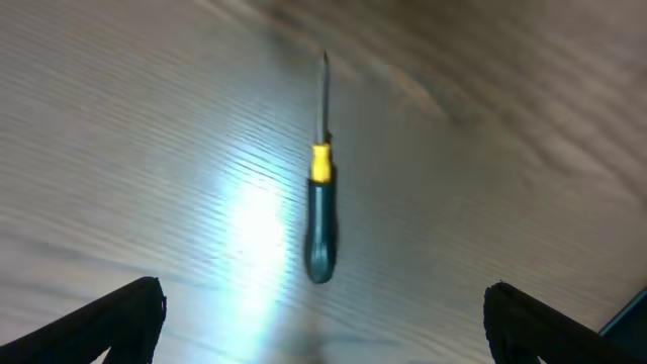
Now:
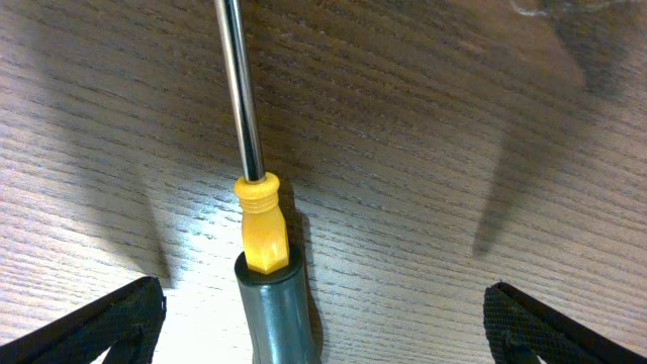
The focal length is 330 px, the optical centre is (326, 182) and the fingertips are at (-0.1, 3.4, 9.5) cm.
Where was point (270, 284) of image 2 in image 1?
[321, 186]
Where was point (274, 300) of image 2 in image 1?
[322, 194]
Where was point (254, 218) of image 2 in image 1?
[318, 158]
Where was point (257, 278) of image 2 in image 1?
[316, 184]
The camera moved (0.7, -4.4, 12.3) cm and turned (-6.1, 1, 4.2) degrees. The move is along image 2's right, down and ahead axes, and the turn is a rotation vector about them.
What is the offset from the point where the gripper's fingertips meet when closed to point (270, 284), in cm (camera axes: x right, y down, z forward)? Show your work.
In image 1: (321, 186)
Lens distortion: small
With the camera's turn undone = (321, 186) rotated by (6.1, -1, -4.2) degrees = (314, 151)
Shift in y = 151 - 284 = -133 px
Pixels from centre = 151 - 182 = -31 px
Depth = (focal length · move down - pixels from centre · move ahead) / shift = (330 · (-4.4) - (-31) · 12.3) / (-133) = (-1452 - (-381.3)) / (-133) = -1070.7 / (-133) = 8.1 cm
Right of the camera = (x - centre x) · depth / focal length = (270 - 326) · 8.1 / 330 = -1.4 cm
Down from the camera = (y - centre y) · depth / focal length = (284 - 182) · 8.1 / 330 = 2.5 cm
From the fingertips = (right, down, depth) - fingertips = (-1.4, 2.5, 8.1) - (-0.1, 3.4, 9.5) = (-1.3, -0.9, -1.4) cm
Would the fingertips close on that exact spot? maybe
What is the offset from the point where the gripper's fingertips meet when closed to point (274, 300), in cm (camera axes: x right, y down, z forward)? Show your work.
In image 1: (322, 194)
Lens distortion: small
With the camera's turn undone = (322, 194) rotated by (6.1, -1, -4.2) degrees = (316, 159)
Shift in y = 159 - 300 = -141 px
Pixels from centre = 159 - 182 = -23 px
Depth = (focal length · move down - pixels from centre · move ahead) / shift = (330 · (-4.4) - (-23) · 12.3) / (-141) = (-1452 - (-282.9)) / (-141) = -1169.1 / (-141) = 8.3 cm
Right of the camera = (x - centre x) · depth / focal length = (274 - 326) · 8.3 / 330 = -1.3 cm
Down from the camera = (y - centre y) · depth / focal length = (300 - 182) · 8.3 / 330 = 3.0 cm
From the fingertips = (right, down, depth) - fingertips = (-1.3, 3.0, 8.3) - (-0.1, 3.4, 9.5) = (-1.2, -0.4, -1.2) cm
Would the fingertips close on that exact spot? yes
